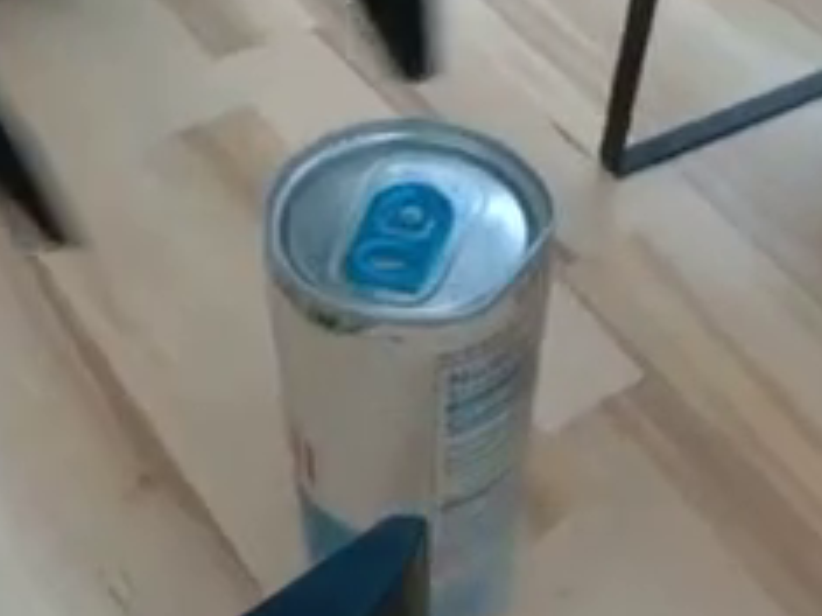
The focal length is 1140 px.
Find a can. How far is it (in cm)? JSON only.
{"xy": [411, 372], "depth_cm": 19.6}
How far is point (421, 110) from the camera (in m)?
0.426
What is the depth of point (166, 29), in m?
0.437
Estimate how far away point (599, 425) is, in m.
0.346
